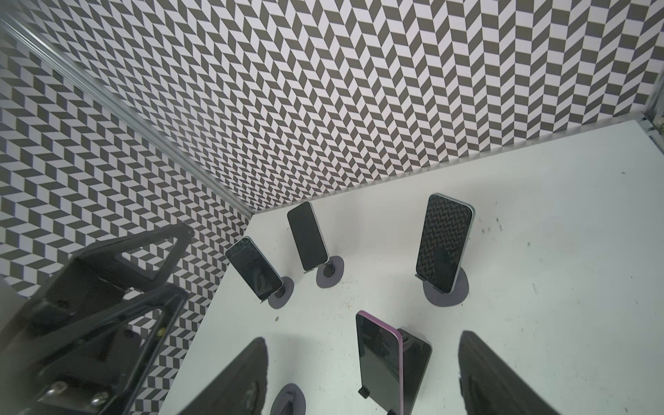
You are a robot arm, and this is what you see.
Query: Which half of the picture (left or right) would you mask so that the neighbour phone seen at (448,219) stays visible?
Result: left
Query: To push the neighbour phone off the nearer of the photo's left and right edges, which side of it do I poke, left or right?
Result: left
